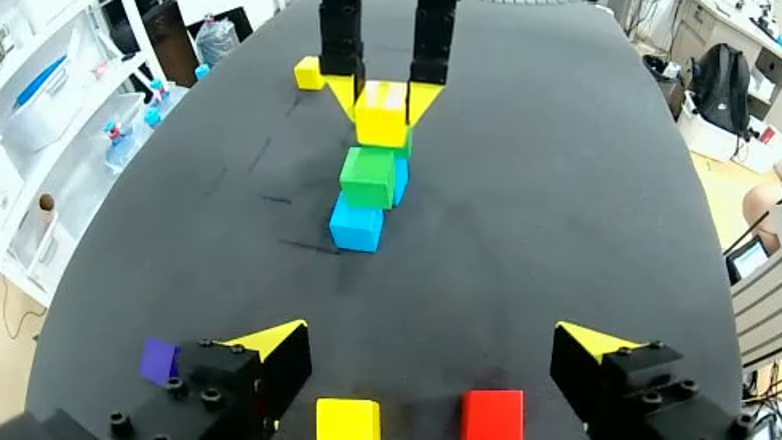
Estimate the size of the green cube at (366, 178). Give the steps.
Actual span ≈ 4.0 cm
Edges: (365, 207), (369, 147)
Span in pixels = √((369 − 365)² + (207 − 147)²) = 60 px
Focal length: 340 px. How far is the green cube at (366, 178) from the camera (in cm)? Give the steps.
Distance from the camera = focal length × actual span / span in pixels = 340 × 4.0 / 60 = 22.7 cm
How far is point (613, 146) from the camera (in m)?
0.312
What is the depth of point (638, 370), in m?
0.063
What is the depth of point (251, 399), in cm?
6.2
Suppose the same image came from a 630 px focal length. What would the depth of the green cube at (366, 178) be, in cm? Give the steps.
Distance from the camera = focal length × actual span / span in pixels = 630 × 4.0 / 60 = 42.0 cm
